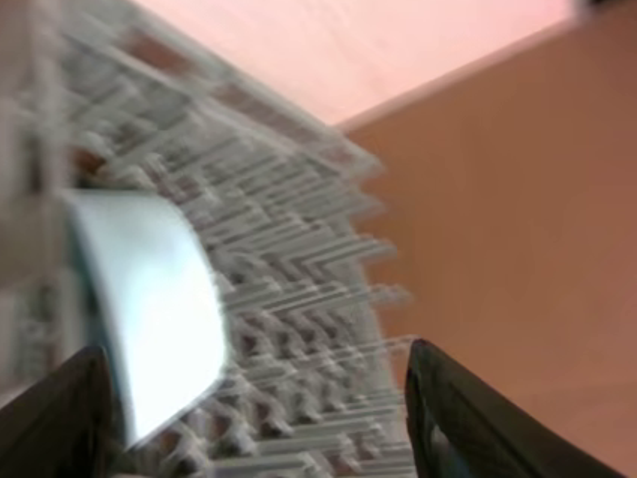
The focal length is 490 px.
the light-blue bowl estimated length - 3.9in
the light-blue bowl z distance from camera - 7.4in
